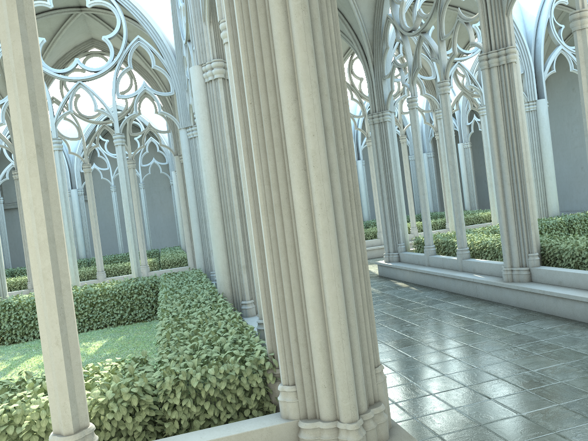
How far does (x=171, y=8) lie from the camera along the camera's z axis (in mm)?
10788

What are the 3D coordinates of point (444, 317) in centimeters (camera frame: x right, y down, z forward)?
(234, 151, 793)

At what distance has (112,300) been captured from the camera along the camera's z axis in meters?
10.1

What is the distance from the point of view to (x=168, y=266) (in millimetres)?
16353

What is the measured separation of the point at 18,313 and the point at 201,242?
387 centimetres

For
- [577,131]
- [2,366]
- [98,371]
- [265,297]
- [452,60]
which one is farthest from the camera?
[577,131]

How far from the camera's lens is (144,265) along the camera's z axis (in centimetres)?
1564

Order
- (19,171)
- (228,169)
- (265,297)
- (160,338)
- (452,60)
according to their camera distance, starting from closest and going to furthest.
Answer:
1. (19,171)
2. (265,297)
3. (160,338)
4. (228,169)
5. (452,60)

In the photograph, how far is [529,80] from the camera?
13.7 metres

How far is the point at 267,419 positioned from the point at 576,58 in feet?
20.2

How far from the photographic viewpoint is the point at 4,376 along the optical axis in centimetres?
732

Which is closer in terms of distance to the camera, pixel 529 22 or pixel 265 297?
pixel 265 297

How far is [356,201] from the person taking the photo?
11.4 ft

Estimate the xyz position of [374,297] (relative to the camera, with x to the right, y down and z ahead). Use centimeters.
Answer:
(161, 155, 1022)

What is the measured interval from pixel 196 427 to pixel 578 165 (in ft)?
77.9

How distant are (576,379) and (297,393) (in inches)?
123

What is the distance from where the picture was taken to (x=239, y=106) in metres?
3.73

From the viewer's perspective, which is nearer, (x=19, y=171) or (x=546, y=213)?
(x=19, y=171)

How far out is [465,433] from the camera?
4085 mm

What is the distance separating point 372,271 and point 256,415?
34.6 feet

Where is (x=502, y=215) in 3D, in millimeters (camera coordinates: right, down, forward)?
(3375, -88, 8233)

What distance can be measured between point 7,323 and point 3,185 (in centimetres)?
1913

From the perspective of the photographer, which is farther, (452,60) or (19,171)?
(452,60)
